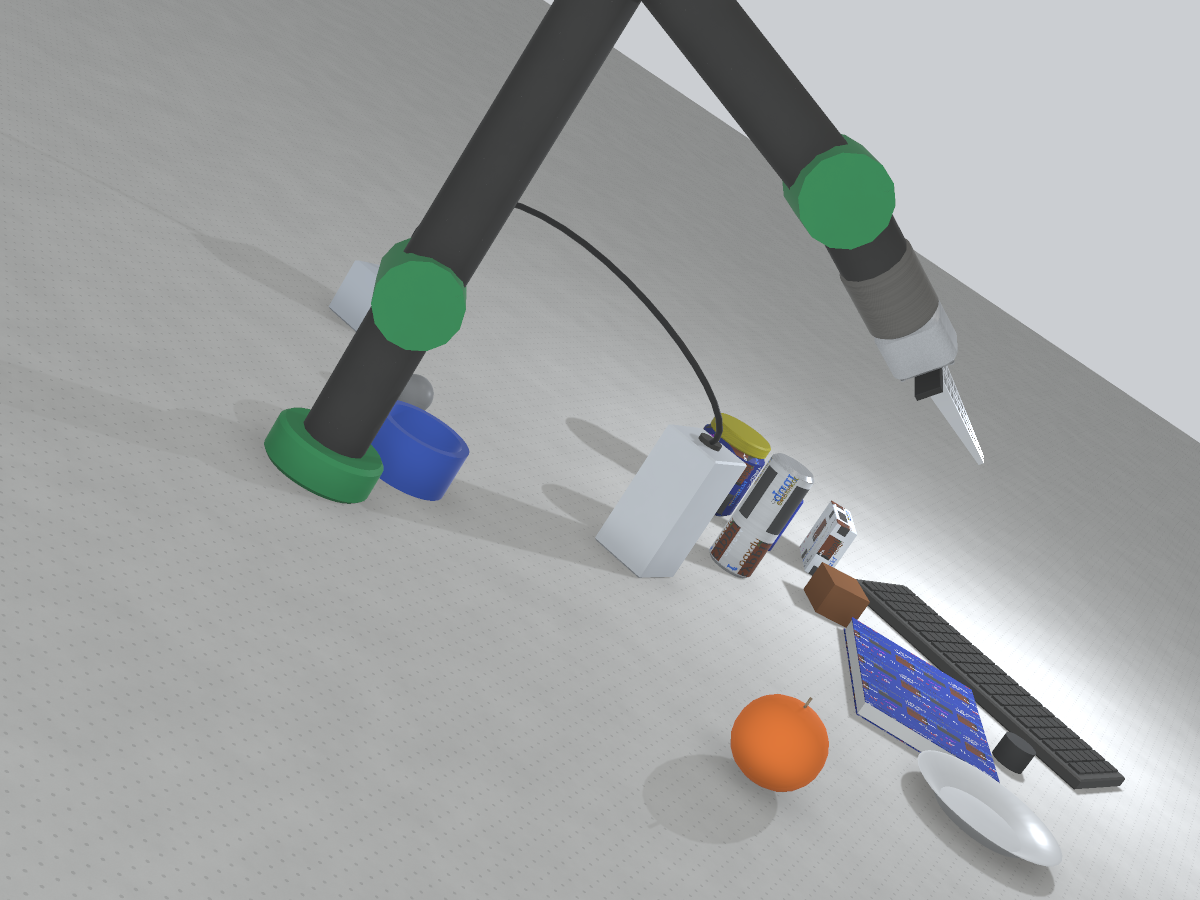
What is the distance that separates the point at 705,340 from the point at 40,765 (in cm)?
206.3

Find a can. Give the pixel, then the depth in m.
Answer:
(761, 515), 1.934 m

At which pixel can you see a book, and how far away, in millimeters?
(914,699), 1876 millimeters

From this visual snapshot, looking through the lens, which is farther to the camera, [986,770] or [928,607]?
[928,607]

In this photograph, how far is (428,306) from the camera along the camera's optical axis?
1.47 m

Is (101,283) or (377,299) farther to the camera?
(101,283)

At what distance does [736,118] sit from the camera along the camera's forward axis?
56.34 inches

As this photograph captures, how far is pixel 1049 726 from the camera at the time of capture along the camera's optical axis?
6.772 ft

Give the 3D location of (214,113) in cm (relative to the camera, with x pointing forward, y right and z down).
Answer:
(245.9, -51.8, -45.3)

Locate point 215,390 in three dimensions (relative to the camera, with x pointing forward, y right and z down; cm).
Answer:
(159.6, -33.6, -5.2)

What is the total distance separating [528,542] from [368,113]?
5.013 feet

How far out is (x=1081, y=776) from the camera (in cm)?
197.7

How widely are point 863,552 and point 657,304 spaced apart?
2.589 ft

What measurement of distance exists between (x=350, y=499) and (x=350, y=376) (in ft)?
0.34

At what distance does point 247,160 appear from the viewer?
2341mm

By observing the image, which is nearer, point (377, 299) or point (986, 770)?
point (377, 299)

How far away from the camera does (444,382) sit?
198.5 centimetres

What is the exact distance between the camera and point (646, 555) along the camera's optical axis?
1778 millimetres

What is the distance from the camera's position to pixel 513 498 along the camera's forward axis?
178.3 centimetres
